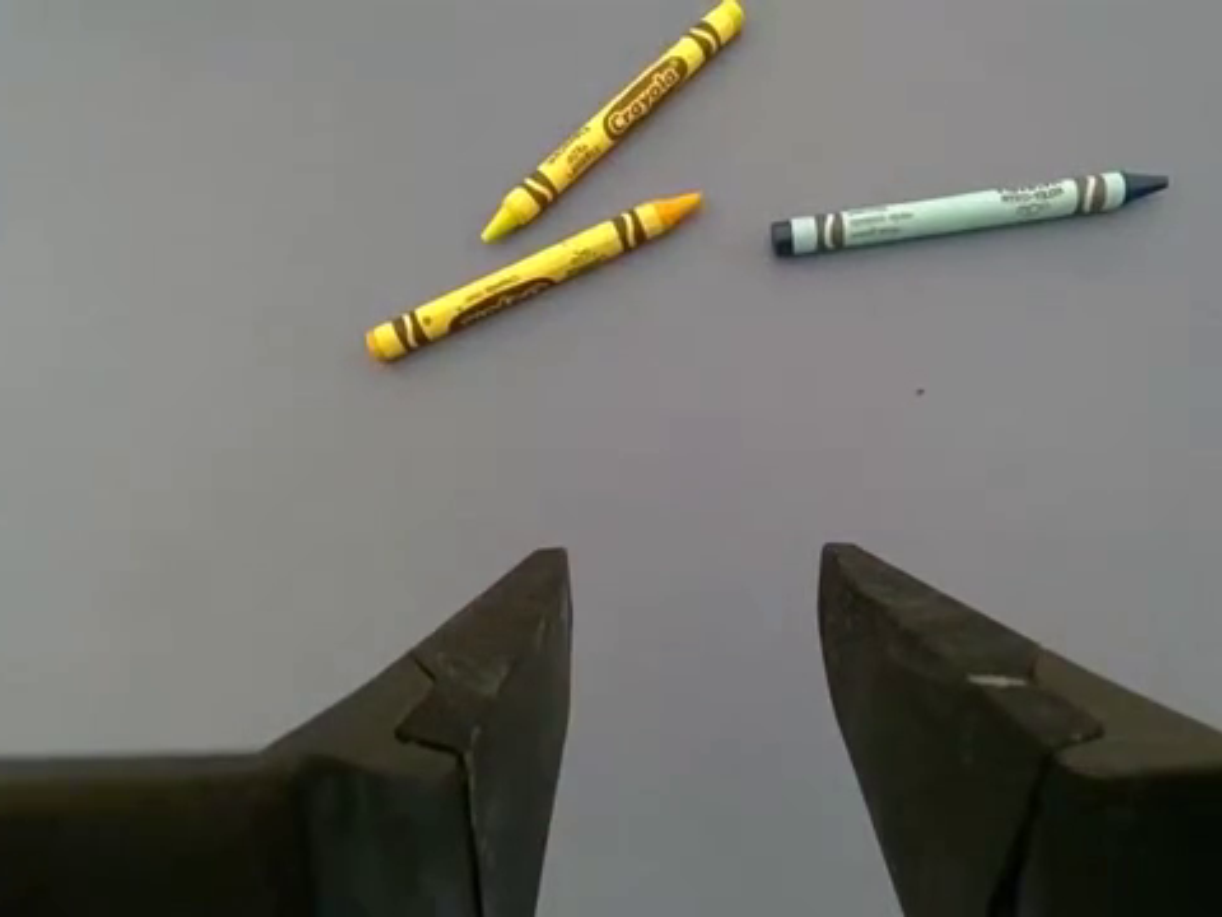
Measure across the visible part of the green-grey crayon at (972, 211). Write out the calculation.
True span ≈ 9.1 cm
Edges: (773, 241), (1166, 183)
Span in the image = √((1166 - 773)² + (241 - 183)²) = 397 px
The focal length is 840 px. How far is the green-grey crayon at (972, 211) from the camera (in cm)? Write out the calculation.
Distance from the camera = focal length · true span / span in the image = 840 · 9.1 / 397 = 19.3 cm
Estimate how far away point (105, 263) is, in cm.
23.2
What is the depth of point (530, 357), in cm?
20.6
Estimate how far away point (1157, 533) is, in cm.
17.5
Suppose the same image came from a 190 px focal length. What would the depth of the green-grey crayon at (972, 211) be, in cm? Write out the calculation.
Distance from the camera = focal length · true span / span in the image = 190 · 9.1 / 397 = 4.4 cm
